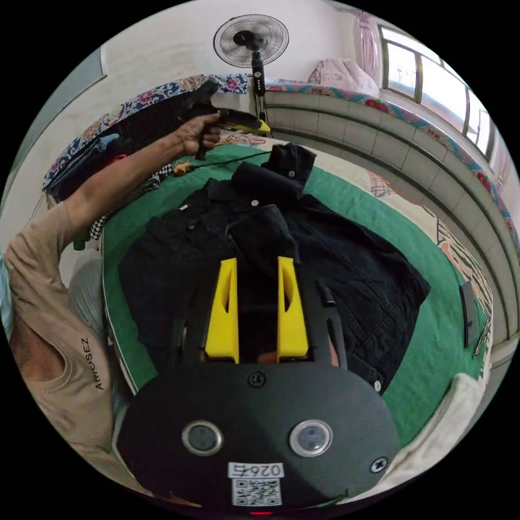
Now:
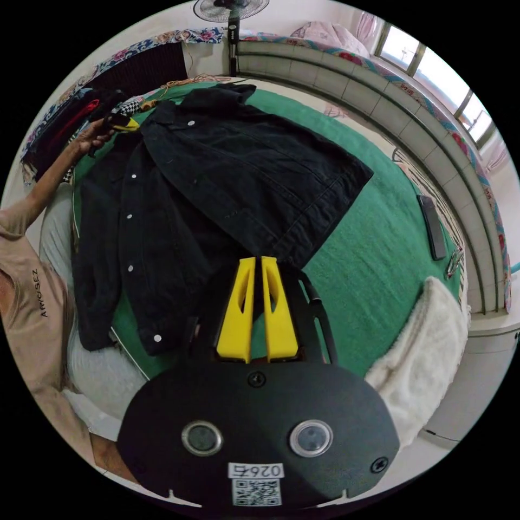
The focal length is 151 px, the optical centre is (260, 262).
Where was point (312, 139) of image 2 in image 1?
[377, 253]
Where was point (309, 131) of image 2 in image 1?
[372, 240]
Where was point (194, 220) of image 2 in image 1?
hidden
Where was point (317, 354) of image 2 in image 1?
on the gripper
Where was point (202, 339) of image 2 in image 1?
on the gripper
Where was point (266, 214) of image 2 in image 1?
hidden
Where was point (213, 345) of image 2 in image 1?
on the gripper
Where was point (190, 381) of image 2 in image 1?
on the gripper
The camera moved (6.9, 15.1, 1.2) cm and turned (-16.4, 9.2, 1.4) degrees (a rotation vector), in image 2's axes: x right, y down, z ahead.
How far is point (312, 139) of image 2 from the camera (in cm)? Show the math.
Same point in image 1: (377, 253)
Lens distortion: too large to triangulate
Depth ≈ 22.9 cm
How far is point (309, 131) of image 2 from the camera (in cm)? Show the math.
Same point in image 1: (372, 240)
Lens distortion: too large to triangulate
Depth ≈ 23.0 cm
